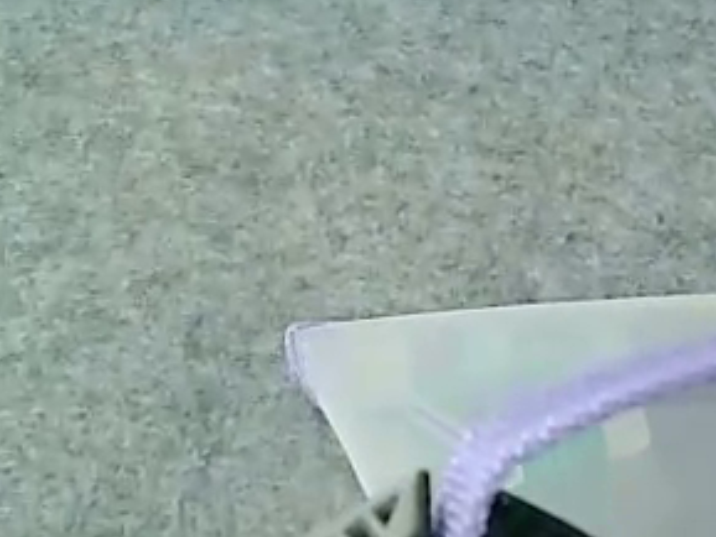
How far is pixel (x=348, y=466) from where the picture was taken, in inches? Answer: ~12.2 inches
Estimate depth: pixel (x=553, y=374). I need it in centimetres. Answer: ~32.1 centimetres
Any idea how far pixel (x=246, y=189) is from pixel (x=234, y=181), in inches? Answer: ~0.2 inches
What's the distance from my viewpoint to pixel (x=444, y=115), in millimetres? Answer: ~366 millimetres
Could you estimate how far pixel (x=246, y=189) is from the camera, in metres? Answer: ~0.353 metres
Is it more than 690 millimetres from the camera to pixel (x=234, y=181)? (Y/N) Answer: N
